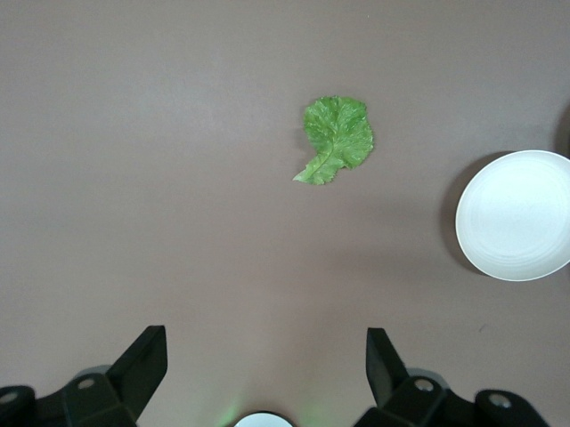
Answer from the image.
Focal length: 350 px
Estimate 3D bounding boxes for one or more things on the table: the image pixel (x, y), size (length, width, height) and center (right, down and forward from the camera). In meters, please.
green lettuce leaf: [338, 129], [0.149, 0.122, 0.016], [0.089, -0.122, 0.595] m

